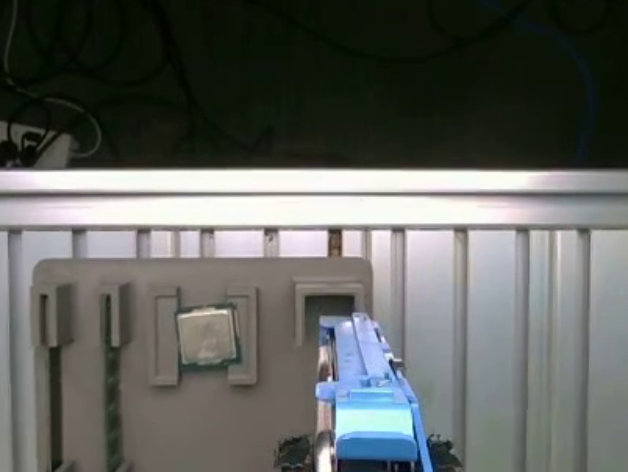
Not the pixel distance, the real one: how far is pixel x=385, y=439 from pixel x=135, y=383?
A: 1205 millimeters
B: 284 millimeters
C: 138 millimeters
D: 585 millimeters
B

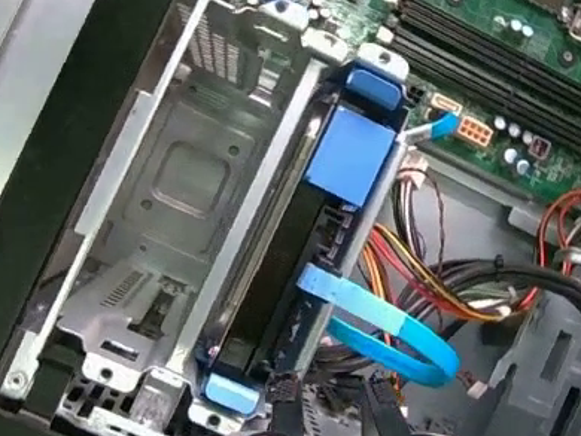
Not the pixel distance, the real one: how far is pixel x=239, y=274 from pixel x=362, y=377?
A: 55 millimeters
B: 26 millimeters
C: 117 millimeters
C

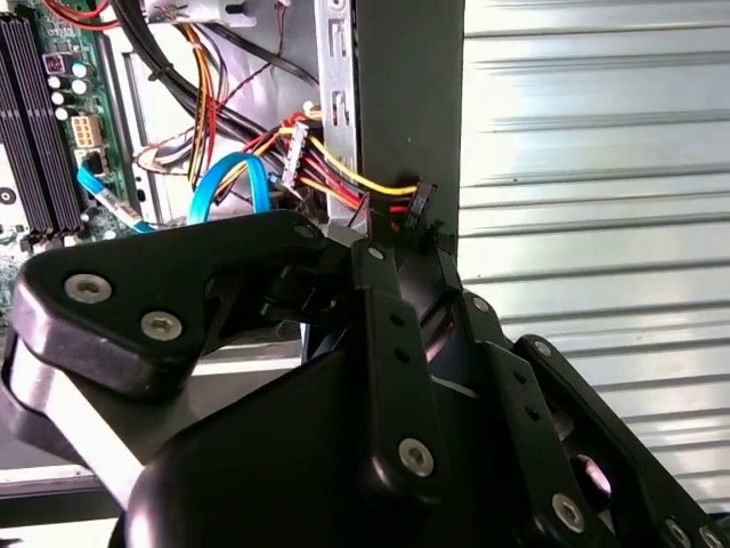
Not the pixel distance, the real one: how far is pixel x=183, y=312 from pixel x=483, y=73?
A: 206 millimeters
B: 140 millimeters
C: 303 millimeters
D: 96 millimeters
C

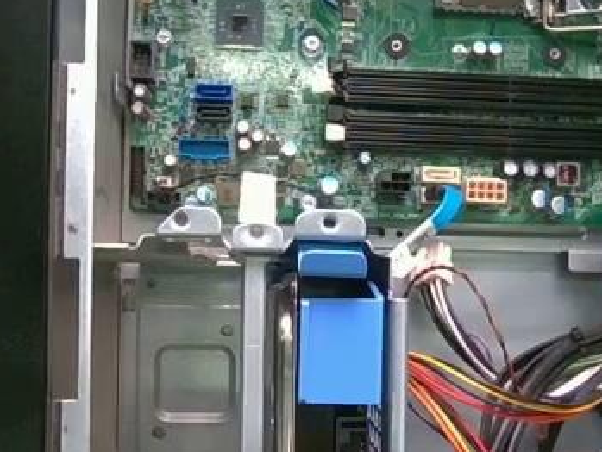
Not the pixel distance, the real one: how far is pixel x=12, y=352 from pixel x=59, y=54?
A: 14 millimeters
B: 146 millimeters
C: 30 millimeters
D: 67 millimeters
D

